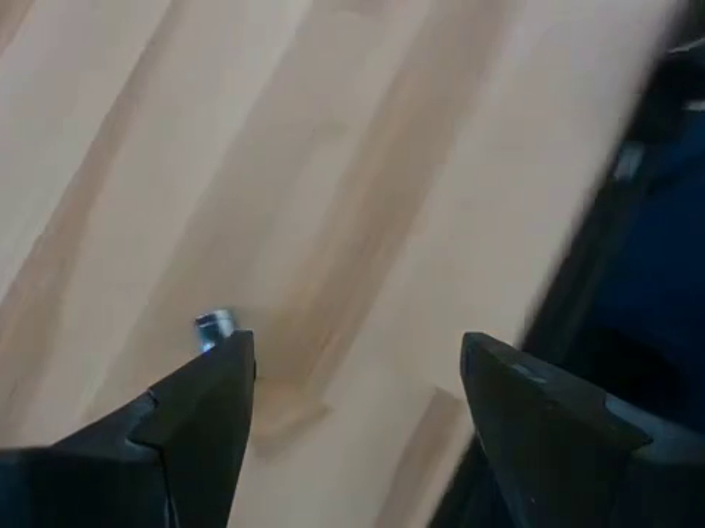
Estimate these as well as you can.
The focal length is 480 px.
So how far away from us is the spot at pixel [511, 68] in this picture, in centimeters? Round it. I'd say 20 centimeters.
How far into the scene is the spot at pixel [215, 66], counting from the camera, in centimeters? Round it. 18 centimeters, roughly.
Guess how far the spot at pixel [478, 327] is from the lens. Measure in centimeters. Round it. It's 20 centimeters away.
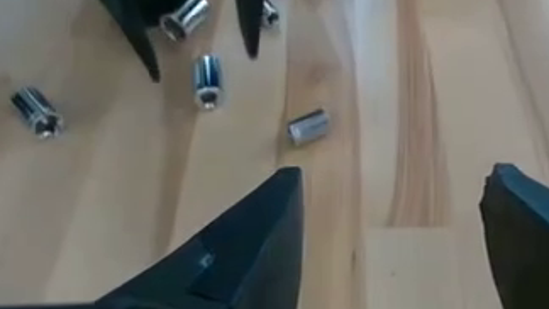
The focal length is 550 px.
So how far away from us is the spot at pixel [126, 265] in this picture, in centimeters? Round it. I'd say 26 centimeters.
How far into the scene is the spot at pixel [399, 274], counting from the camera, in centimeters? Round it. 24 centimeters, roughly.
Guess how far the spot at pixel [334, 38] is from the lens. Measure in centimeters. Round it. It's 33 centimeters away.
